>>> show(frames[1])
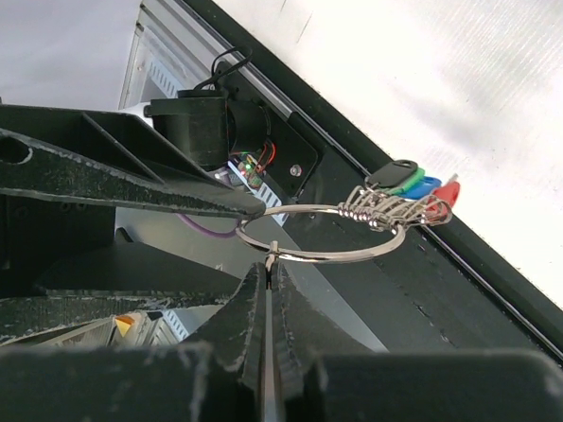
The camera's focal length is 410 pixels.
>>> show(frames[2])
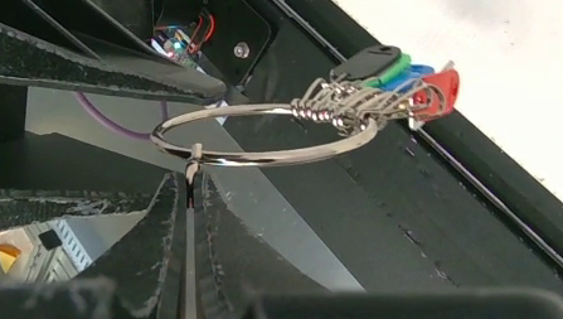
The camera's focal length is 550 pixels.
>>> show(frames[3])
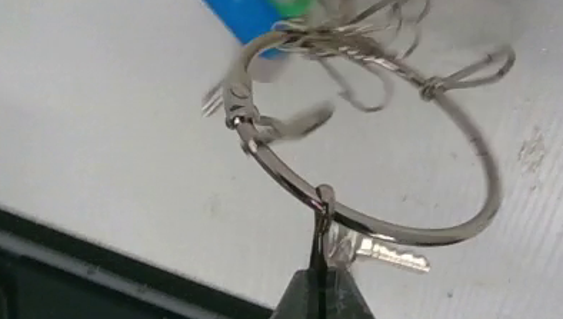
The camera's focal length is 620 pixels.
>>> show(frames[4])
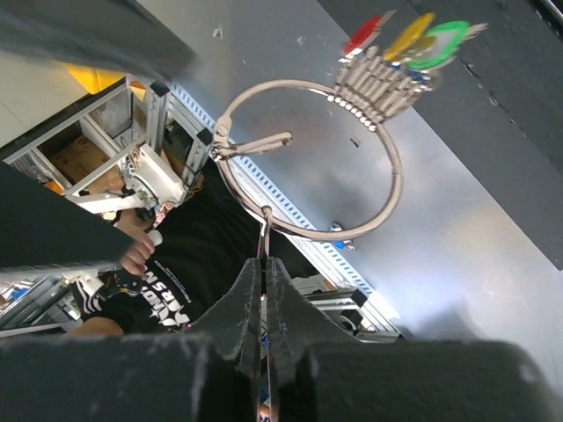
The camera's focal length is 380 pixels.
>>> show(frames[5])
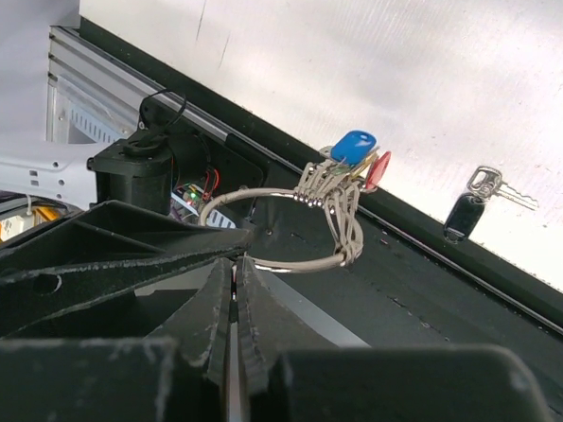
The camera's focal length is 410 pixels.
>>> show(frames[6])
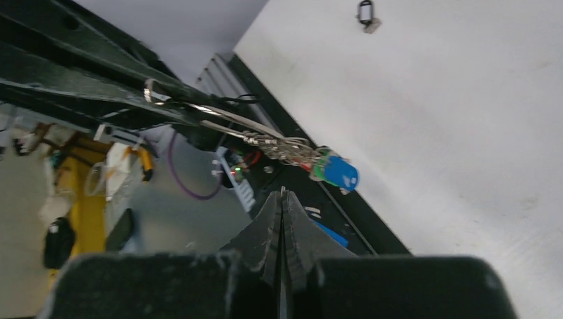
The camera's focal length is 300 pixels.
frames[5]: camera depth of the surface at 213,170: 49 cm
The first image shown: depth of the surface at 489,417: 3 cm
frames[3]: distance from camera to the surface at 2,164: 34 cm
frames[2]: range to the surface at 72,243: 75 cm
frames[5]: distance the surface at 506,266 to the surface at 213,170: 32 cm
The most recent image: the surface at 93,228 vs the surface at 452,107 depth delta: 185 cm
